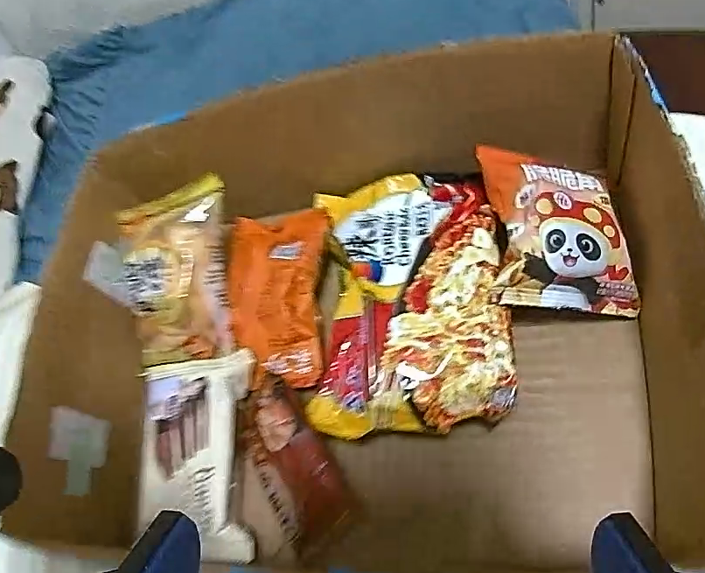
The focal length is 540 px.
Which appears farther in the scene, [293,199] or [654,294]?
[293,199]

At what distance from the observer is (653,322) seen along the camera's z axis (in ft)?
0.85

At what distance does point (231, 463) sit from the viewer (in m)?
0.30

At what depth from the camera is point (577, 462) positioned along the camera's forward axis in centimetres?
26.1

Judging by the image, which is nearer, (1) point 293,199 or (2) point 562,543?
(2) point 562,543

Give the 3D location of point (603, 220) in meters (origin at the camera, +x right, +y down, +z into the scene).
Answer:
(0.142, -0.042, 0.281)

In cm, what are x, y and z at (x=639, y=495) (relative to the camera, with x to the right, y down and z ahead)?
(15.5, 10.9, 24.1)

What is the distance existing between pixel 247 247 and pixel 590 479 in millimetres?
273

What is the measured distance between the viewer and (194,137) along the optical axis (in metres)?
0.35

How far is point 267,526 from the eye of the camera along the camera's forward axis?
0.939 ft

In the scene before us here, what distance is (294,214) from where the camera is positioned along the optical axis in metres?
0.40

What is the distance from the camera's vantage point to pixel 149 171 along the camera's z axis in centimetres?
37.2

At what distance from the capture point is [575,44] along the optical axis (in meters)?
0.26

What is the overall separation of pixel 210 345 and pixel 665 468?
29.0 cm

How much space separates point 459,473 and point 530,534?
0.174 ft

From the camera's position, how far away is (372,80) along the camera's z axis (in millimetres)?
301

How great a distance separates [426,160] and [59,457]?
310 mm

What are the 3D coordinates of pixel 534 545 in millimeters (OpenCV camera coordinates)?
(96, 135, 245)

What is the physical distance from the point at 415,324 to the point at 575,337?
0.10m

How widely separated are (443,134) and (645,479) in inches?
9.51
